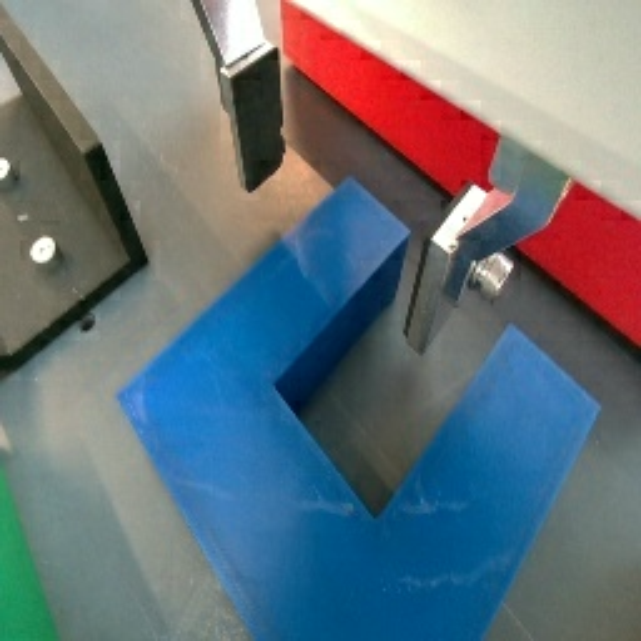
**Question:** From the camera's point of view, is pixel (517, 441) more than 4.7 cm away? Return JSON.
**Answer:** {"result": true}

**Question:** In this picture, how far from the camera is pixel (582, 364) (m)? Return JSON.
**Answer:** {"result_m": 0.150}

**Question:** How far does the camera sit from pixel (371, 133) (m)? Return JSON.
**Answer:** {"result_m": 0.205}

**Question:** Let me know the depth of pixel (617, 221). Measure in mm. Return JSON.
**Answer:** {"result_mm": 134}

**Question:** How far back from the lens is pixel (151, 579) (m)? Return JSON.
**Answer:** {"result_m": 0.119}

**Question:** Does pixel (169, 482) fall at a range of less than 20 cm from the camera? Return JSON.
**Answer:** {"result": true}

